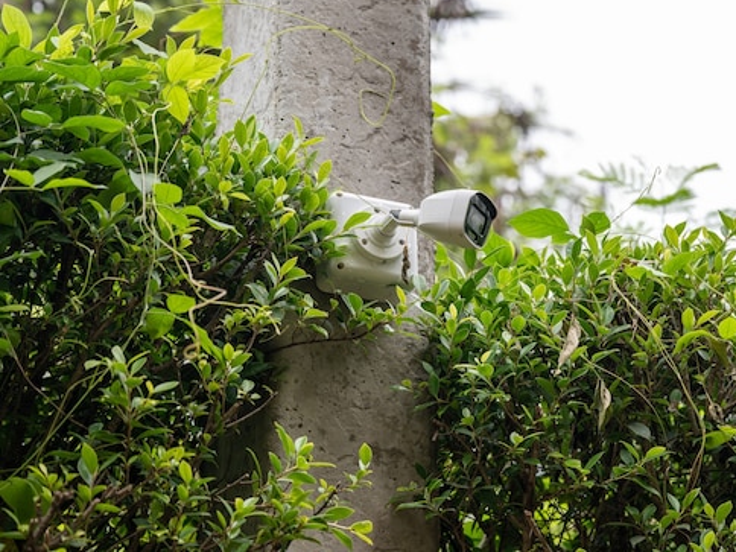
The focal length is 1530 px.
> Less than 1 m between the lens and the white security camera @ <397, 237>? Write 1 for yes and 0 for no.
0
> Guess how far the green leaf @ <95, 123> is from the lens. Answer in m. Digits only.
1.47
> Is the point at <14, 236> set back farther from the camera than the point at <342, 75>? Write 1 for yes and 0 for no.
0
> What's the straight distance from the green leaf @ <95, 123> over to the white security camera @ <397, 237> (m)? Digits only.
0.42
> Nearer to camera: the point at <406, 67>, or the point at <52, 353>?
point at <52, 353>
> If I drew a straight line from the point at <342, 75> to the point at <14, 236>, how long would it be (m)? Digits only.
0.56
